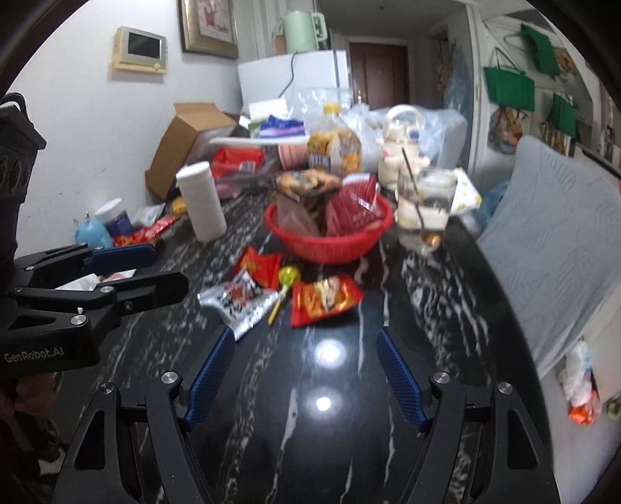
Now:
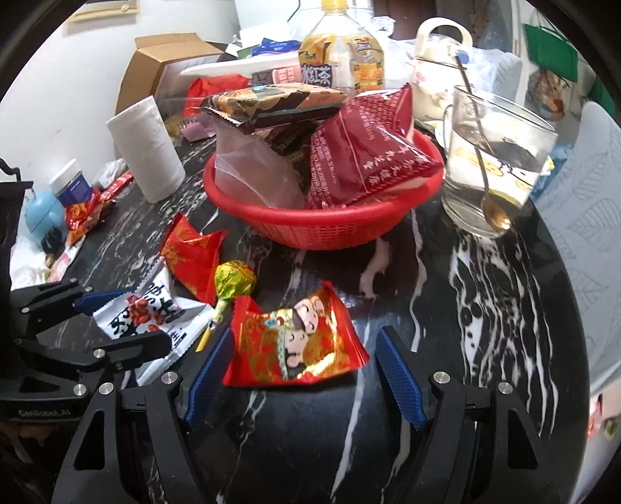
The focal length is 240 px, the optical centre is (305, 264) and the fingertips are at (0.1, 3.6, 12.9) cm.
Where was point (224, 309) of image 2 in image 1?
[287, 290]
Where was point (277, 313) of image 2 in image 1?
[320, 283]
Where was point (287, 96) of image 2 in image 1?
[315, 184]
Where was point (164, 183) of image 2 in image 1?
[216, 228]
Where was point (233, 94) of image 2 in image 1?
[284, 178]
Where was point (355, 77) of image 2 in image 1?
[344, 162]
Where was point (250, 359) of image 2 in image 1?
[308, 306]
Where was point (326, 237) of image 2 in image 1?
[336, 253]
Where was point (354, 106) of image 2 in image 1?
[347, 189]
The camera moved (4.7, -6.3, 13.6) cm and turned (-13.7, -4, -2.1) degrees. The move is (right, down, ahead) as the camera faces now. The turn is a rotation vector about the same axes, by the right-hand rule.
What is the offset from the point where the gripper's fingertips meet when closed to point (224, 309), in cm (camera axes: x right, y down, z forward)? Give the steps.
Same point in image 1: (287, 290)
Lens distortion: small
Corrected for the turn = (287, 290) rotated by (13.7, 4, 2.1) degrees = (304, 232)
Parallax in x = 304 − 224 = 80 px
Pixels from centre = 304 − 305 = -1 px
Depth = (focal length × move right − pixels from centre × move ahead) ÷ parallax = (240 × 4.7 − (-1) × 13.6) ÷ 80 = (1128 − (-13.6)) ÷ 80 = 1141.6 ÷ 80 = 14.3 cm
Right of the camera ≈ -5.1 cm
Down from the camera ≈ 2.8 cm
Offset = (right, down, depth) − fingertips = (-5.1, 2.8, 14.3) − (0.1, 3.6, 12.9) = (-5.2, -0.8, 1.4) cm
Between the fingers? no
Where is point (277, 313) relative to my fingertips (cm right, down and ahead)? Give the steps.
Same point in image 1: (320, 283)
Lens distortion: small
Corrected for the turn = (320, 283) rotated by (13.7, 4, 2.1) degrees = (338, 226)
Parallax in y = 226 − 313 = -87 px
Pixels from centre = 226 − 264 = -38 px
Depth = (focal length × move down − pixels from centre × move ahead) ÷ parallax = (240 × (-6.3) − (-38) × 13.6) ÷ (-87) = (-1512 − (-516.8)) ÷ (-87) = -995.2 ÷ (-87) = 11.4 cm
Right of the camera = (x − centre x) × depth ÷ focal length = (277 − 305) × 11.4 ÷ 240 = -1.3 cm
Down from the camera = (y − centre y) × depth ÷ focal length = (313 − 264) × 11.4 ÷ 240 = 2.3 cm
Offset = (right, down, depth) − fingertips = (-1.3, 2.3, 11.4) − (0.1, 3.6, 12.9) = (-1.4, -1.3, -1.5) cm
Between the fingers? maybe
